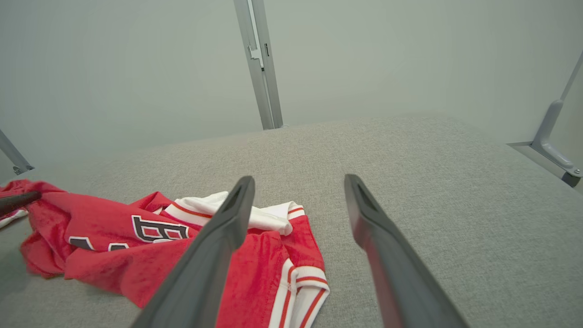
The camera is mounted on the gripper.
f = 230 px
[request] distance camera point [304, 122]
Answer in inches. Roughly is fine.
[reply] 32 in
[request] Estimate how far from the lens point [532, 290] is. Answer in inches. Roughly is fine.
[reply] 7 in
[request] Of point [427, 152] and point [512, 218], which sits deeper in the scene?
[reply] Point [427, 152]
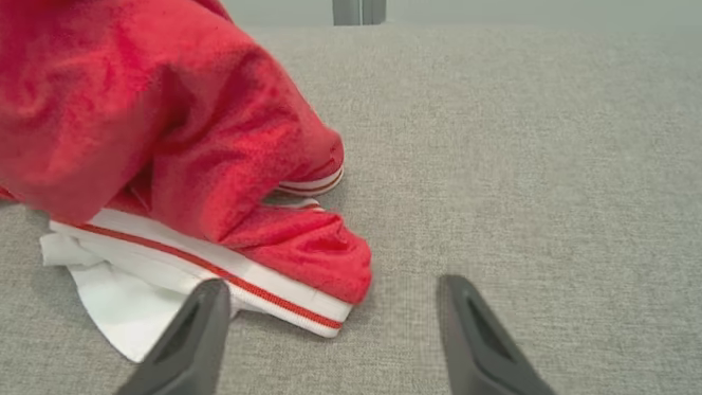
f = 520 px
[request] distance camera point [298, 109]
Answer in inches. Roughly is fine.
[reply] 8 in
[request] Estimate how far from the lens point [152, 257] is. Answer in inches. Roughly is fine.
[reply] 9 in
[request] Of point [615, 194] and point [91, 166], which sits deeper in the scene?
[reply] Point [615, 194]
